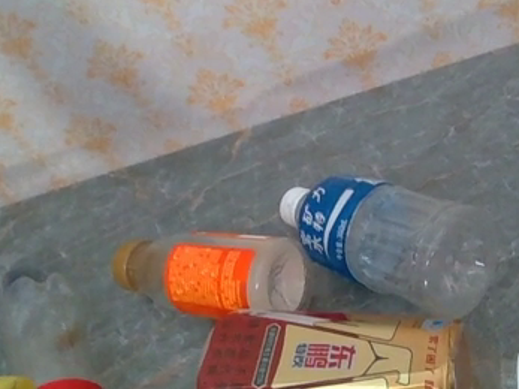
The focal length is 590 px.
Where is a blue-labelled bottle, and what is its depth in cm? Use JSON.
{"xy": [415, 247], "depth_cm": 31.4}
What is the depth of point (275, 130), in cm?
55.1
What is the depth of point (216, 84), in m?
0.558
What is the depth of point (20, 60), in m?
0.535
